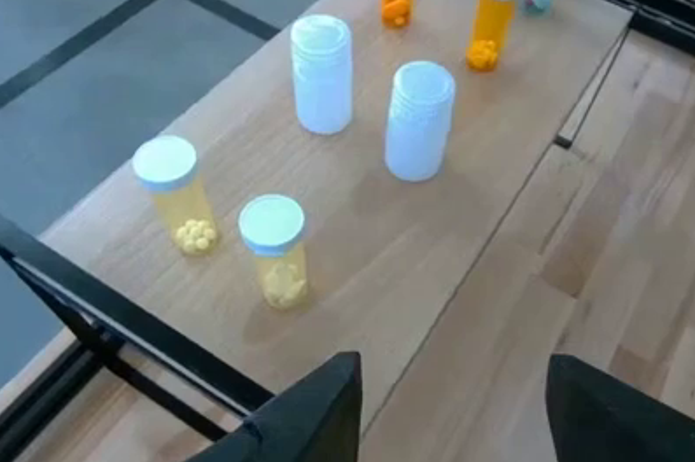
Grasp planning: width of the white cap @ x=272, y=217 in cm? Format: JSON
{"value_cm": 2.7}
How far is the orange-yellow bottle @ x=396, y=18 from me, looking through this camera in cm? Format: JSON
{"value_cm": 39.5}
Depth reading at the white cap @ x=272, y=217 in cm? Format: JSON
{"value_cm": 23.5}
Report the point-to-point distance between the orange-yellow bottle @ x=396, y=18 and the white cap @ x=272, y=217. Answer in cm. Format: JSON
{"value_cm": 23.0}
